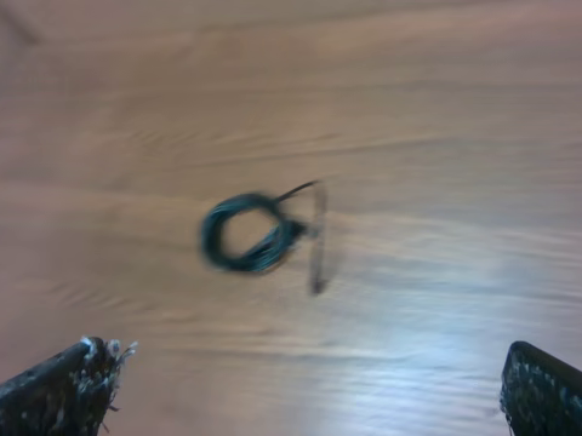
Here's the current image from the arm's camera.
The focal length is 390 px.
point <34, 98> depth value (millimetres) ... 868
viewer distance to point <364, 190> (millimetres) ... 513
point <401, 81> depth (millimetres) ... 570
farther target (point <22, 273>, point <297, 188>) ... point <22, 273>
depth to point <106, 142> (millimetres) ... 727
depth of point <159, 204> (millimetres) ... 621
